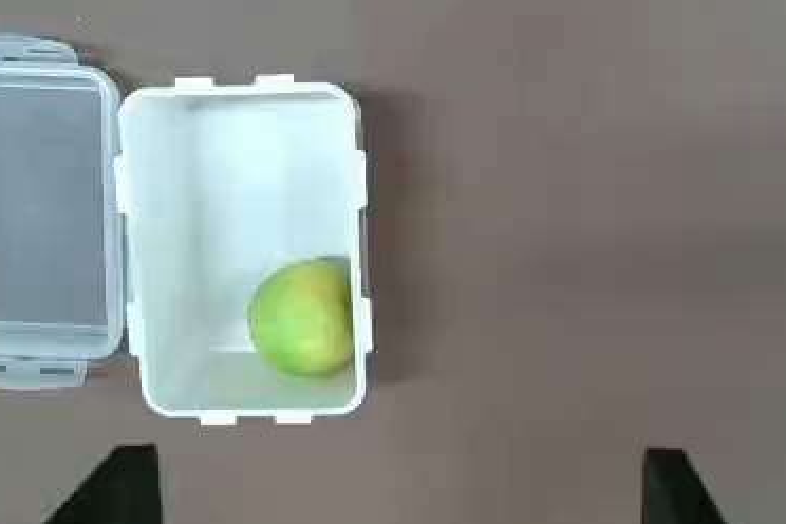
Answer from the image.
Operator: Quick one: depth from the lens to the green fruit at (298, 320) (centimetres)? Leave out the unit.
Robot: 56.9
